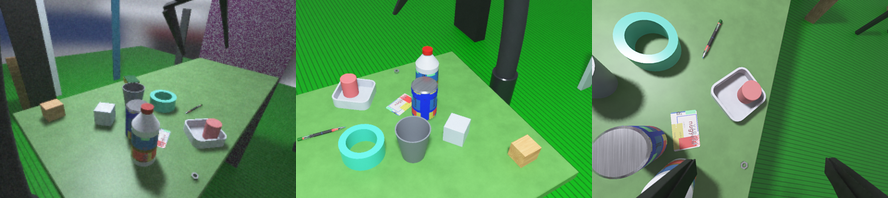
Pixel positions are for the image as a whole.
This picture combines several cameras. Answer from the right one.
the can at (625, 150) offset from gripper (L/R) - 19 centimeters left
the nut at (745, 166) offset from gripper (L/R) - 4 centimeters left
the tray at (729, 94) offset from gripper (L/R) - 8 centimeters left
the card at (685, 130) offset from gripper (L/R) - 17 centimeters left
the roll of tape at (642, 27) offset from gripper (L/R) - 25 centimeters left
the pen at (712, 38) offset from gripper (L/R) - 12 centimeters left
